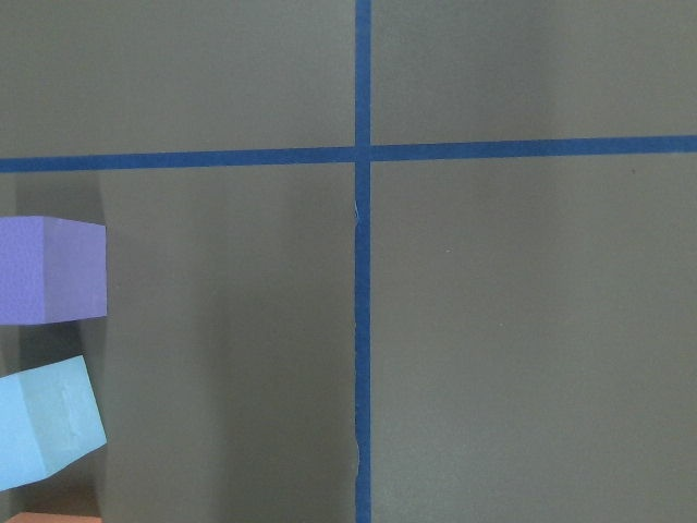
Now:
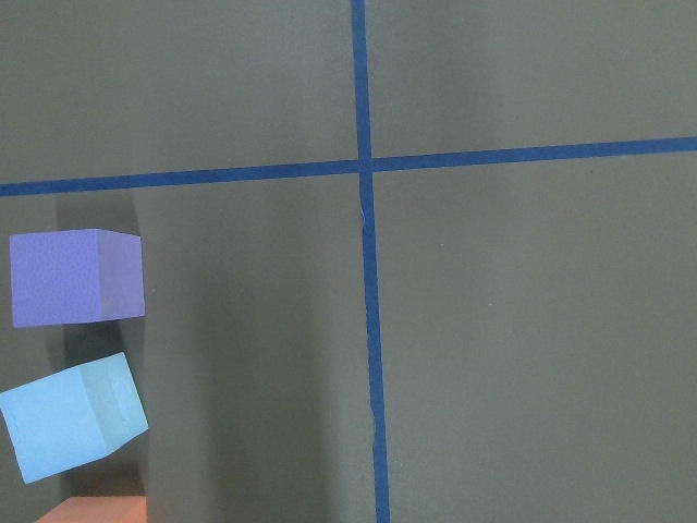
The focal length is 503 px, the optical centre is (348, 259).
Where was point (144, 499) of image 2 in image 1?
[99, 520]
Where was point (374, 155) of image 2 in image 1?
[373, 141]
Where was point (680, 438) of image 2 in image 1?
out of view
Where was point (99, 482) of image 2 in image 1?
[52, 497]
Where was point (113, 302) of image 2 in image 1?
[63, 301]
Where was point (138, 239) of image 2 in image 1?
[102, 228]
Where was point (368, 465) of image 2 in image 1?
[350, 501]
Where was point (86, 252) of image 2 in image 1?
[30, 243]
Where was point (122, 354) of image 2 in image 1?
[80, 358]
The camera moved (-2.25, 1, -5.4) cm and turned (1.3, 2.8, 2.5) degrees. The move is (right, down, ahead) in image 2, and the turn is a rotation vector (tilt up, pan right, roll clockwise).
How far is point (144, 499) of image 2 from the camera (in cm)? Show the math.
Same point in image 1: (99, 520)
Lens distortion: small
Without the rotation = (99, 520) rotated by (-1.3, -2.8, -2.5) degrees = (77, 553)
Shift in x = 77 - 144 = -67 px
Pixels from centre = 77 - 348 = -271 px
Depth = (focal length · move right - pixels from centre · move ahead) / shift = (503 · (-2.25) - (-271) · (-5.4)) / (-67) = (-1131.75 - 1463.4) / (-67) = -2595.15 / (-67) = 38.7 cm
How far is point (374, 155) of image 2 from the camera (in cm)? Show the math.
Same point in image 1: (373, 141)
Lens distortion: small
Without the rotation = (373, 141) rotated by (-1.3, -2.8, -2.5) degrees = (343, 153)
Shift in x = 343 - 374 = -31 px
Pixels from centre = 343 - 348 = -5 px
Depth = (focal length · move right - pixels from centre · move ahead) / shift = (503 · (-2.25) - (-5) · (-5.4)) / (-31) = (-1131.75 - 27) / (-31) = -1158.75 / (-31) = 37.4 cm
